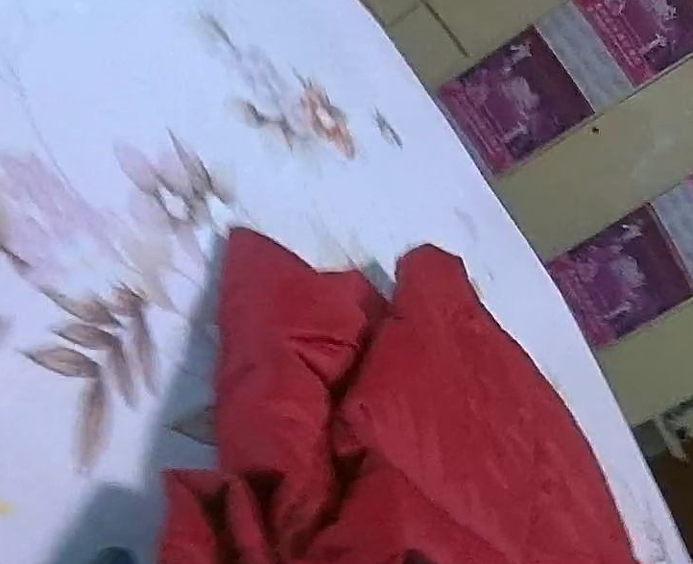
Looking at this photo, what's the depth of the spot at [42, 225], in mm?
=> 191 mm.
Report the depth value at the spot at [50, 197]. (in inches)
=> 7.9 in.
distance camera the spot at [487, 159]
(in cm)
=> 267.0 cm.
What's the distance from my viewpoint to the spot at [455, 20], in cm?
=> 259.3 cm.
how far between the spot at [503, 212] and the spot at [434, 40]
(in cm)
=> 207.2 cm.
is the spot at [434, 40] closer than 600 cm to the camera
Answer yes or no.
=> Yes.
